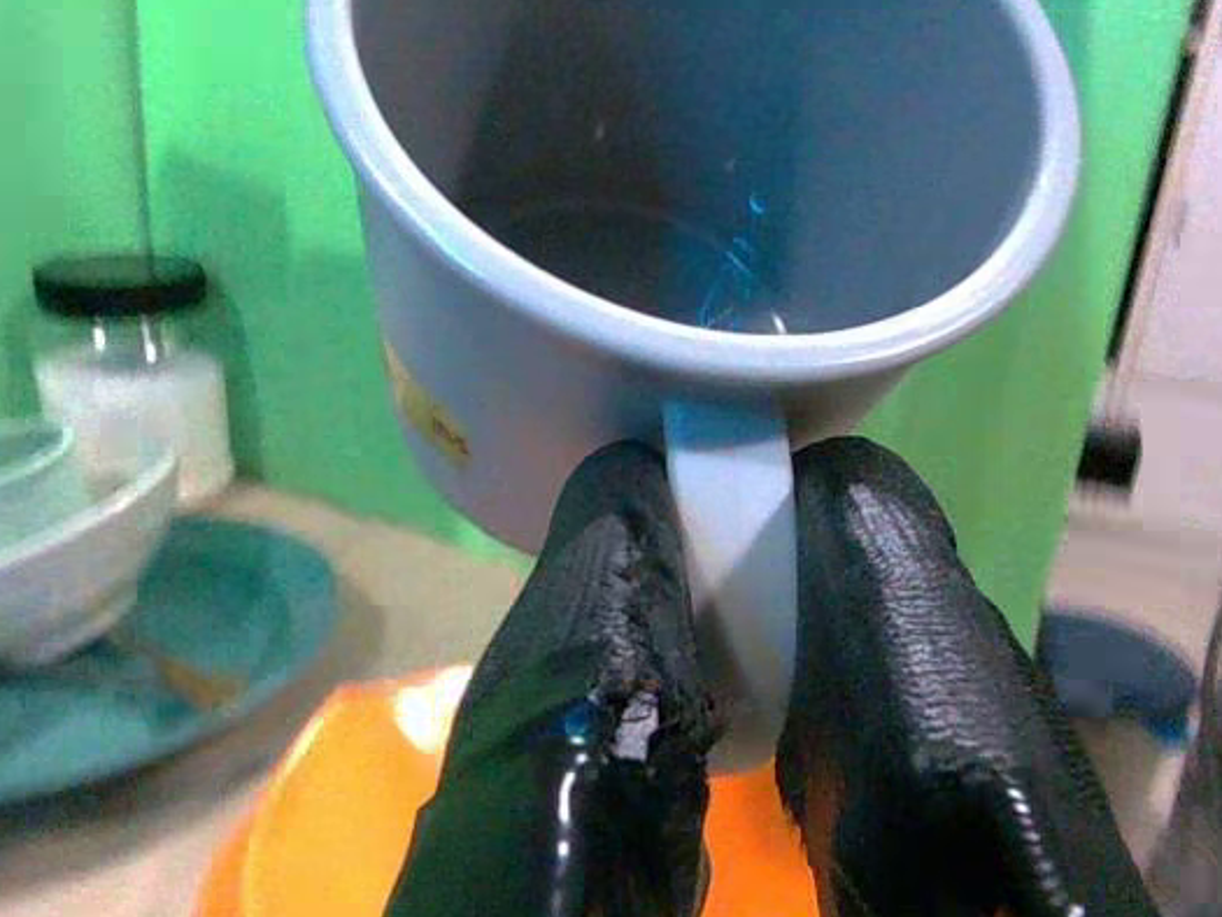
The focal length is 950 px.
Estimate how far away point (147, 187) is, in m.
0.63
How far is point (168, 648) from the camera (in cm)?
42.9
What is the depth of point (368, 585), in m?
0.52
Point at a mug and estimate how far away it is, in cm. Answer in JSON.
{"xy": [708, 138], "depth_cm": 15.2}
